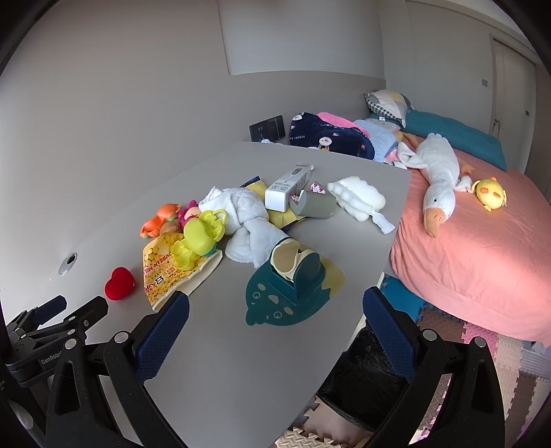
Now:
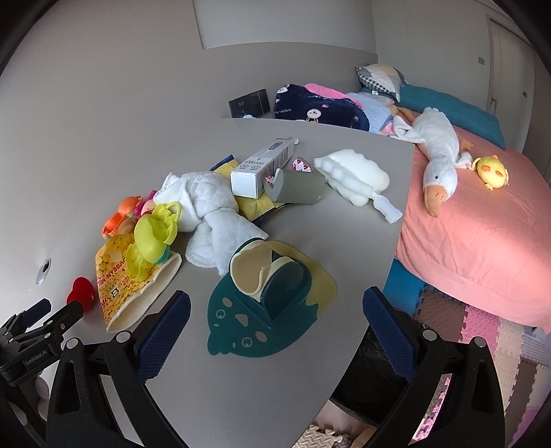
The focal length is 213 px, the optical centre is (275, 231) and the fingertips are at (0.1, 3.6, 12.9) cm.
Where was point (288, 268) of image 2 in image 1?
[312, 257]
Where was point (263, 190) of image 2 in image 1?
[289, 206]
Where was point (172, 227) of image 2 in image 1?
[220, 229]
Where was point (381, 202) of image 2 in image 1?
[379, 218]
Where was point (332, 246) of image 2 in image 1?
[340, 250]
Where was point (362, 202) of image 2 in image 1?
[364, 218]
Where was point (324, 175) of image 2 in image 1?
[335, 197]
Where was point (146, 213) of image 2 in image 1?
[193, 217]
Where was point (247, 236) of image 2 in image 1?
[279, 237]
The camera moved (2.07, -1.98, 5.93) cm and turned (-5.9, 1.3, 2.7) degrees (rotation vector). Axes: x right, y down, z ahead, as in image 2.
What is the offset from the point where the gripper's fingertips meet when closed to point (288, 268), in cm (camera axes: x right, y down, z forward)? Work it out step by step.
In image 1: (312, 257)
Lens distortion: small
Without the rotation = (312, 257) rotated by (5.9, -1.3, -2.7) degrees = (307, 233)
Shift in y = 233 − 268 = -35 px
Pixels from centre = 233 − 231 = 2 px
Depth = (focal length × move down − pixels from centre × move ahead) ÷ shift = (213 × (-1.98) − 2 × 5.93) ÷ (-35) = (-421.74 − 11.86) ÷ (-35) = -433.6 ÷ (-35) = 12.4 cm
Right of the camera = (x − centre x) × depth ÷ focal length = (288 − 275) × 12.4 ÷ 213 = 0.8 cm
Down from the camera = (y − centre y) × depth ÷ focal length = (268 − 231) × 12.4 ÷ 213 = 2.2 cm
Offset = (right, down, depth) − fingertips = (0.8, 2.2, 12.4) − (0.1, 3.6, 12.9) = (0.7, -1.4, -0.5) cm
Would the fingertips close on that exact spot? maybe
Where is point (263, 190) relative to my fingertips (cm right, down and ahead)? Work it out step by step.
In image 1: (289, 206)
Lens distortion: small
Without the rotation = (289, 206) rotated by (5.9, -1.3, -2.7) degrees = (283, 183)
Shift in x = 283 − 263 = 20 px
Pixels from centre = 283 − 275 = 8 px
Depth = (focal length × move right − pixels from centre × move ahead) ÷ shift = (213 × 2.07 − 8 × 5.93) ÷ 20 = (440.91 − 47.44) ÷ 20 = 393.47 ÷ 20 = 19.7 cm
Right of the camera = (x − centre x) × depth ÷ focal length = (263 − 275) × 19.7 ÷ 213 = -1.1 cm
Down from the camera = (y − centre y) × depth ÷ focal length = (190 − 231) × 19.7 ÷ 213 = -3.8 cm
Offset = (right, down, depth) − fingertips = (-1.1, -3.8, 19.7) − (0.1, 3.6, 12.9) = (-1.2, -7.4, 6.8) cm
Would the fingertips close on that exact spot? no
